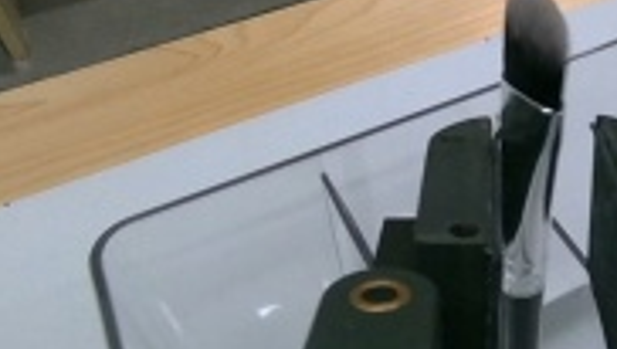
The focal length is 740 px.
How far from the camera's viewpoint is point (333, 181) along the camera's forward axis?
0.505ft

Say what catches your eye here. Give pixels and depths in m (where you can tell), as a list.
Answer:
- makeup brush (530, 140): 0.092 m
- clear holder (157, 293)

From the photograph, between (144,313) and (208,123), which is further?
(208,123)

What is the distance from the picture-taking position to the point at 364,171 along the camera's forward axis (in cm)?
15.6

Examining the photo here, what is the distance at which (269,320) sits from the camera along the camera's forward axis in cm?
15.9

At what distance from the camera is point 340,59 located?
0.36 metres

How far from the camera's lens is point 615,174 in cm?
8.7

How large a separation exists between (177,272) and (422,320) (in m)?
0.09

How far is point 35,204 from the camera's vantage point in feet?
0.97

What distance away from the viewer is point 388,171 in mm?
158

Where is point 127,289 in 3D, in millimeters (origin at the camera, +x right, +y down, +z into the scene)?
(-31, 20, 141)

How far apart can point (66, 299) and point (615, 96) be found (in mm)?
189

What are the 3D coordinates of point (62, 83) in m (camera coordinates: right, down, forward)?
(-0.112, -0.044, 0.376)

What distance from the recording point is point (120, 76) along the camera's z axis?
37.4 cm

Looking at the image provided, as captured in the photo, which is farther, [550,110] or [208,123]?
[208,123]

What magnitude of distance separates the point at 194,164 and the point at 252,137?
0.02 meters

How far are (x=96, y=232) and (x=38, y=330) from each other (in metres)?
0.04
